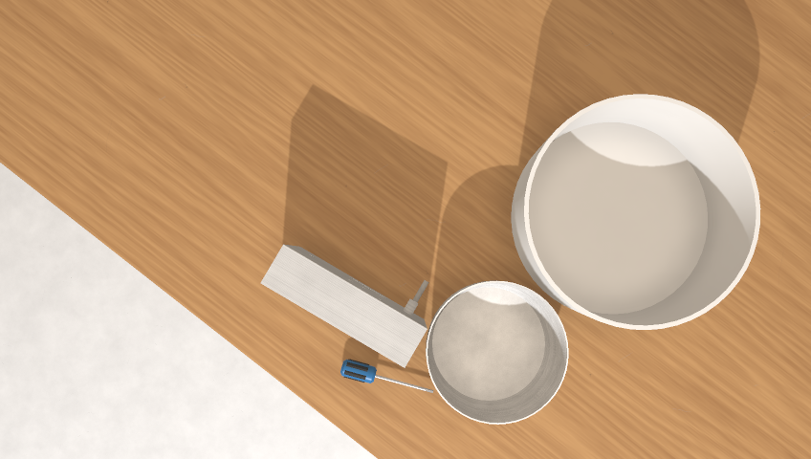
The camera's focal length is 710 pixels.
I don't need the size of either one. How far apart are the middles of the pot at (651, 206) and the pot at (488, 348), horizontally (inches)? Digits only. 8.3
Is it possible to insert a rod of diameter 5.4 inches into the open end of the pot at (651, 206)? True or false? True.
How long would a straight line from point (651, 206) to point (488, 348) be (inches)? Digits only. 10.2
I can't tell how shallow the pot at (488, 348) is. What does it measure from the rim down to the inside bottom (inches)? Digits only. 3.1
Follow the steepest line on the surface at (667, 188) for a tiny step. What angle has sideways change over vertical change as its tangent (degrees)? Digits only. 90
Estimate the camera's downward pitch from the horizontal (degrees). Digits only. 87
